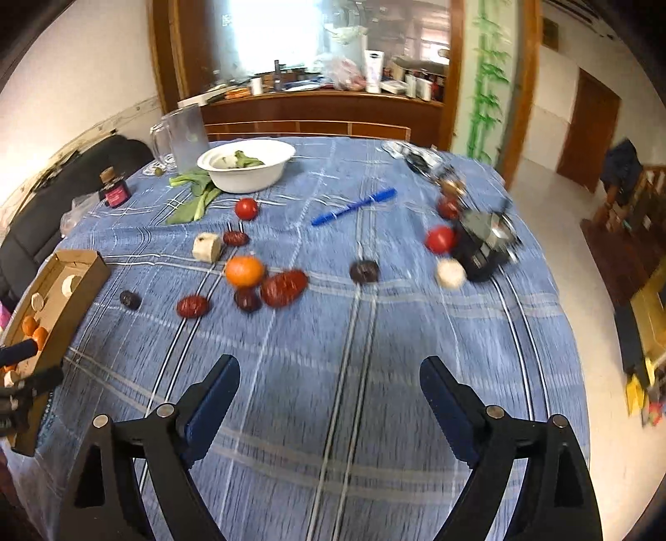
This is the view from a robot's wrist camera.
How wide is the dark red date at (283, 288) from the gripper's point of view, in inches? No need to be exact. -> My estimate is 1 inch.
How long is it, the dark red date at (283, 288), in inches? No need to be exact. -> close to 2 inches
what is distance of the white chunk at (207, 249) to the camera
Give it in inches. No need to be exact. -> Its depth is about 9 inches.
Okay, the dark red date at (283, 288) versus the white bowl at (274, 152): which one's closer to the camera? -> The dark red date, I think.
